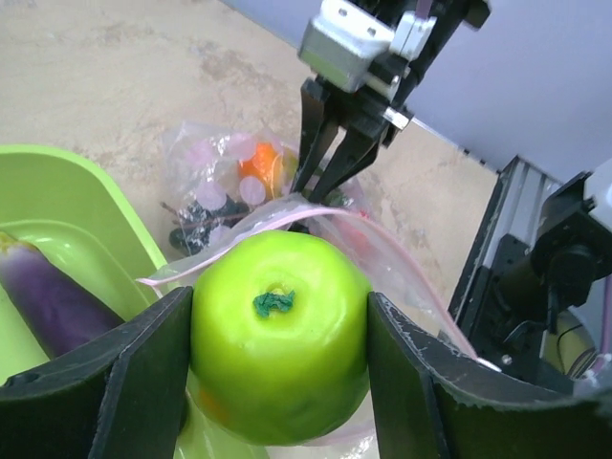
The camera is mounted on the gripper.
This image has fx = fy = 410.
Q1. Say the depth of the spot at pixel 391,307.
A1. 12.4 centimeters or so.

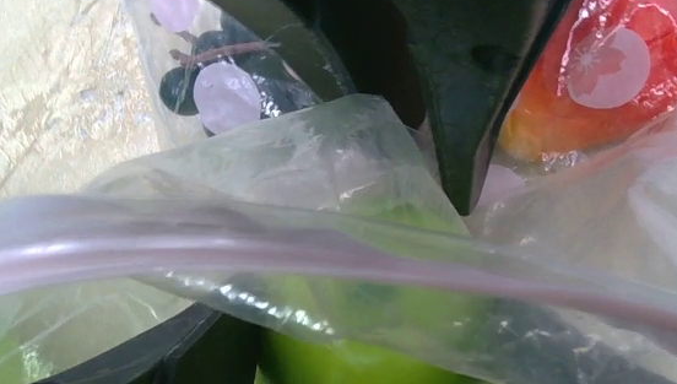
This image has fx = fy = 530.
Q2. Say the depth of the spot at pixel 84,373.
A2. 8.7 centimeters or so.

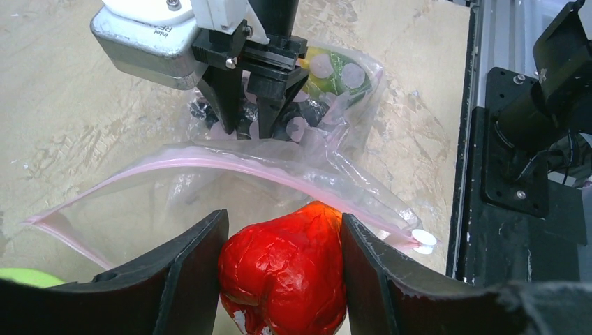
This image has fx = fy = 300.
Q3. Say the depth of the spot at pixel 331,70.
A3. 31.0 centimeters or so.

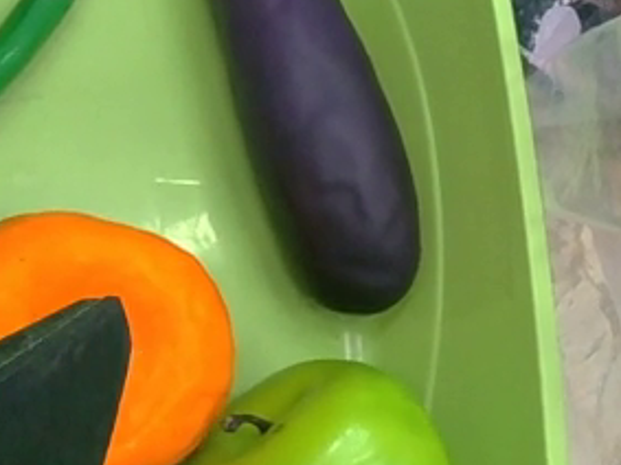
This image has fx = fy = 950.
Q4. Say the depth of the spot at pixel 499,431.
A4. 29.9 centimeters or so.

